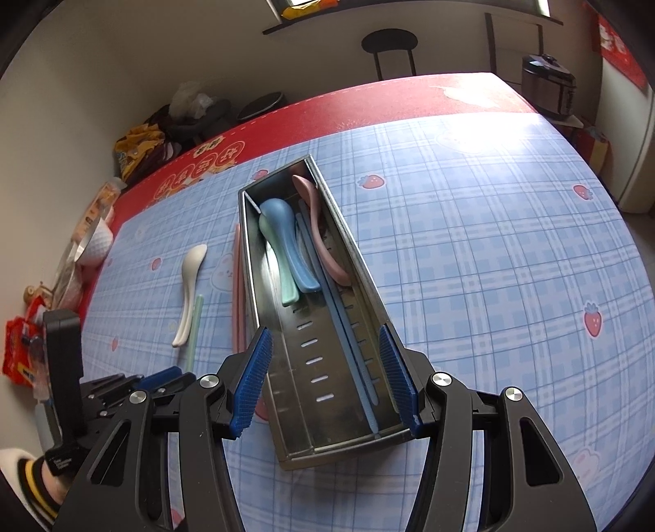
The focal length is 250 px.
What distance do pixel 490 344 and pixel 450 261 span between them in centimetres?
7.7

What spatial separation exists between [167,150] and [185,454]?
3.674ft

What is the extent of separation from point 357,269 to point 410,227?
85mm

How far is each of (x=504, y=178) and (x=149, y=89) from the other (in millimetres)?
1645

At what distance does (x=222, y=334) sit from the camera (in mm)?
238

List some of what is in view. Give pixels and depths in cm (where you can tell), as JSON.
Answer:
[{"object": "white bowl", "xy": [95, 245]}, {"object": "rice cooker", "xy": [549, 88]}, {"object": "blue spoon", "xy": [286, 233], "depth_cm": 25.3}, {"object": "steel tray", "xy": [356, 262], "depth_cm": 17.8}, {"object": "teal spoon", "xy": [288, 293], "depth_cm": 21.7}, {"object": "stool", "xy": [389, 44]}]

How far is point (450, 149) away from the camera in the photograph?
257 mm

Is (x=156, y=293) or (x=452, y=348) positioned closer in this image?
(x=452, y=348)

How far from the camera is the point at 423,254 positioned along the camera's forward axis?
0.678 feet

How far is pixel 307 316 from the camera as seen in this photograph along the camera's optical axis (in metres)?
0.215

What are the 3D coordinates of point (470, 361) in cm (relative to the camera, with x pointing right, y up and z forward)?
(10.6, -6.4, 15.2)

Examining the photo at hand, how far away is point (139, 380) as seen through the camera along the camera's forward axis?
184mm

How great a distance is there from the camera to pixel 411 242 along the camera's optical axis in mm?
216

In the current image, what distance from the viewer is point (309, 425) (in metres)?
0.168

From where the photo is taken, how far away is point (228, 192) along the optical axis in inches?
14.42

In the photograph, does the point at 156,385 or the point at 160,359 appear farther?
the point at 160,359

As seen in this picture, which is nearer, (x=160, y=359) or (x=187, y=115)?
(x=160, y=359)

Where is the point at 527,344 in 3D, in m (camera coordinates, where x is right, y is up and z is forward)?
(0.154, -0.055, 0.138)
